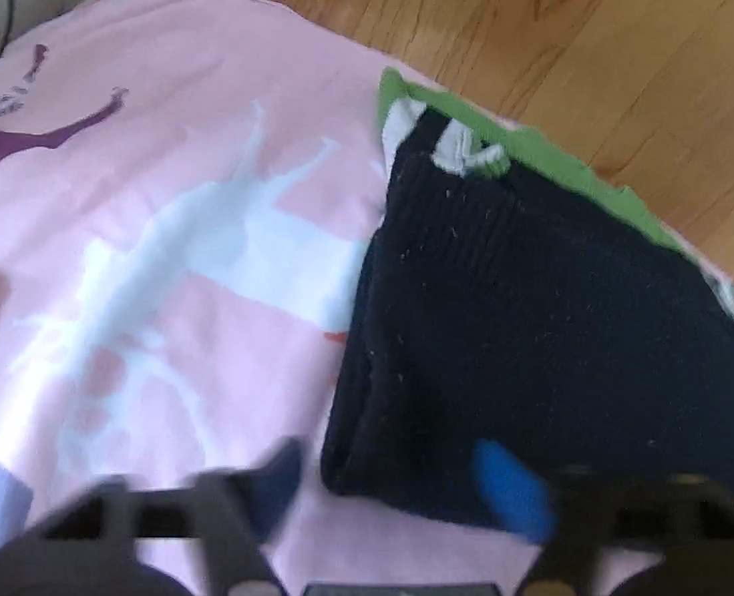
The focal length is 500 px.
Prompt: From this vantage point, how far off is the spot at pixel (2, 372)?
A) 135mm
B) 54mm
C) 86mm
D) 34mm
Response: A) 135mm

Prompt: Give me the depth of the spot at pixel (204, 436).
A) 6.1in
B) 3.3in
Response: A) 6.1in

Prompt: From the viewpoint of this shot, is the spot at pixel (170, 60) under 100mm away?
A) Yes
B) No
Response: B) No

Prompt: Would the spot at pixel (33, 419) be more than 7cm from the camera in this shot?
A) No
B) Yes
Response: B) Yes

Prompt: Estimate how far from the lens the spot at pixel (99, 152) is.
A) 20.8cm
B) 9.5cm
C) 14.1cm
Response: A) 20.8cm

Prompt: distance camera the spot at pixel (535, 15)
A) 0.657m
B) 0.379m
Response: B) 0.379m

